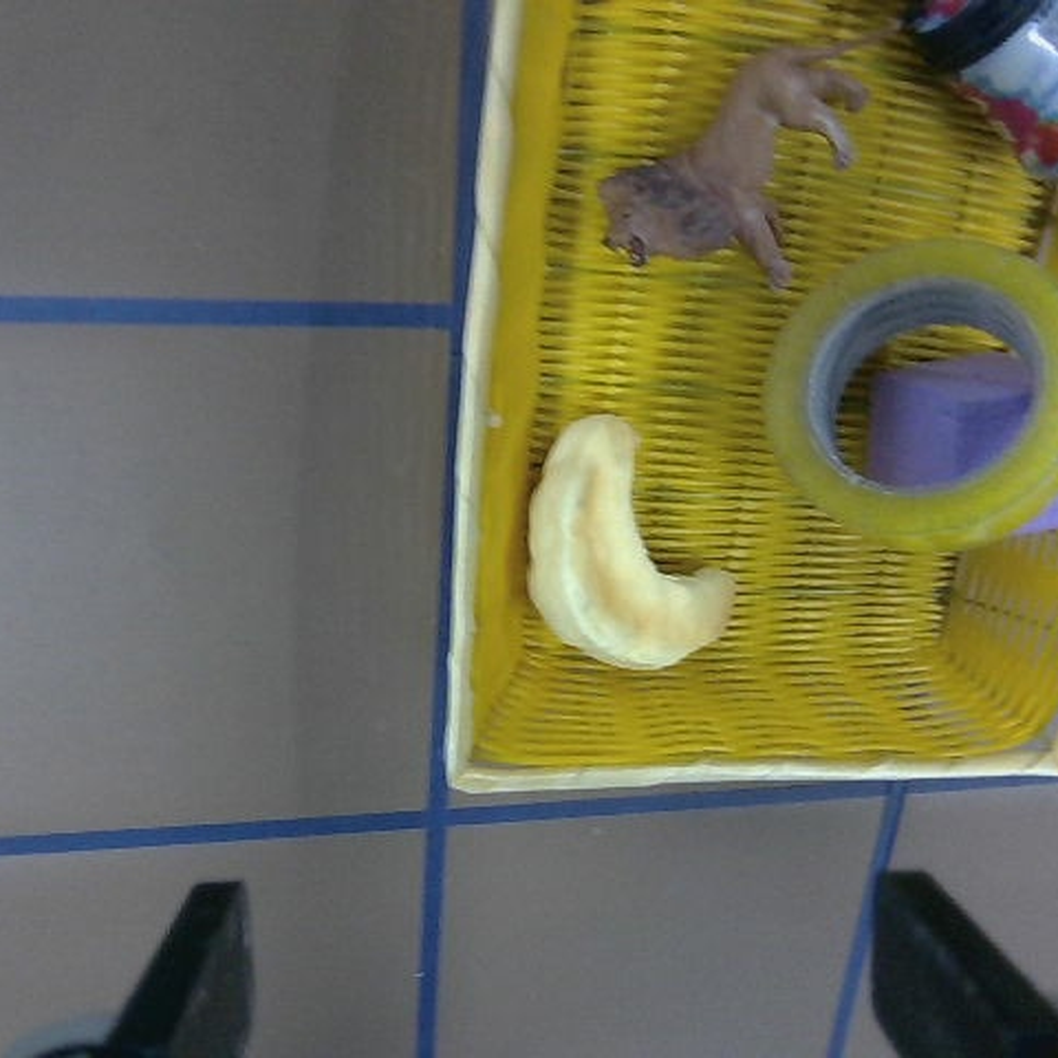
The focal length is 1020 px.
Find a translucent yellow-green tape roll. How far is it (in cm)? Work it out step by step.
Pixel: (907, 287)
Opposite edges: (930, 241), (930, 549)
Apparent size = 549 - 241 = 308 px
Physical size ≈ 11.2 cm
Depth = focal length × physical size / apparent size = 1020 × 11.2 / 308 = 37.1 cm
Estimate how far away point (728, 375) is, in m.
0.431
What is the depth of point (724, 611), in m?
0.443
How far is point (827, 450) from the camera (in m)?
0.382
